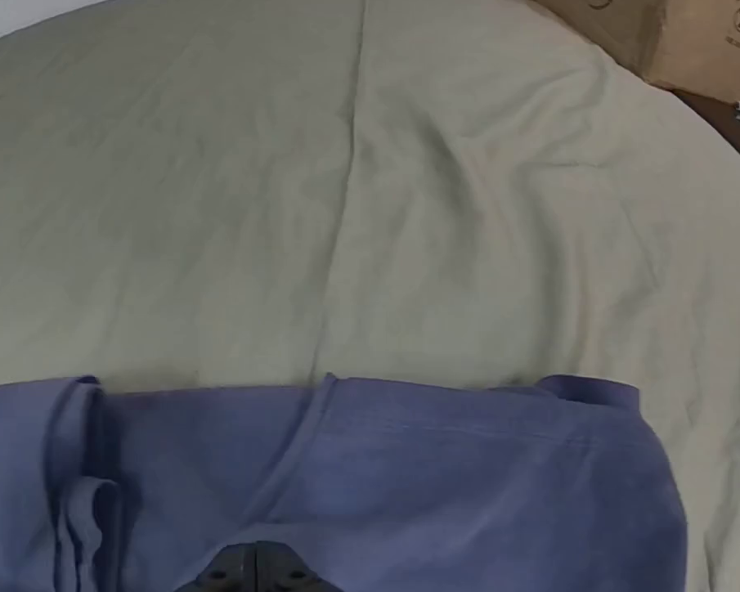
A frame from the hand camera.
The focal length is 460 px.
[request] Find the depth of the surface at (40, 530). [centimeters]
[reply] about 13.6 centimeters
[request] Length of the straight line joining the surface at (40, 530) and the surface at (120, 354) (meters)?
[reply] about 0.107 meters
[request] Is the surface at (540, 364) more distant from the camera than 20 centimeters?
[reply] yes
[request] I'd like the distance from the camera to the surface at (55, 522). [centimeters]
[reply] about 14.1 centimeters
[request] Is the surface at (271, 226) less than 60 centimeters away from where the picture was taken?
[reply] yes
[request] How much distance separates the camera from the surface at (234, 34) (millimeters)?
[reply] about 522 millimeters
